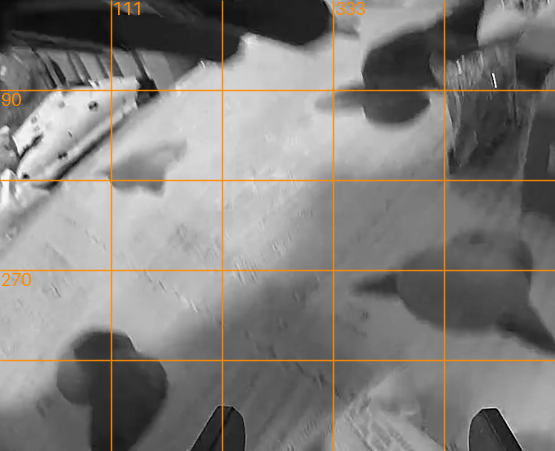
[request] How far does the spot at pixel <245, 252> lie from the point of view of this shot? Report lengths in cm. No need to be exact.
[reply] That's 22 centimetres.
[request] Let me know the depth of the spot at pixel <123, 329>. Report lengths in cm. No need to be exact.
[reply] That's 22 centimetres.
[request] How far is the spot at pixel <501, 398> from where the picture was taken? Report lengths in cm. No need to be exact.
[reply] Around 13 centimetres.
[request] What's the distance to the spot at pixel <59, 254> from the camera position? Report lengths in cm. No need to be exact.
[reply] The spot at pixel <59, 254> sits about 29 centimetres away.
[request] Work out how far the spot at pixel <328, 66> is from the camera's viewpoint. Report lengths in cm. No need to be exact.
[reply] Maybe 35 centimetres.
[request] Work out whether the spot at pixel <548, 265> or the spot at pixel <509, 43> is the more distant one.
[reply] the spot at pixel <509, 43>
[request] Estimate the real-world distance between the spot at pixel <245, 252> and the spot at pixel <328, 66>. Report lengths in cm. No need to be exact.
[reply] I get 21 centimetres.
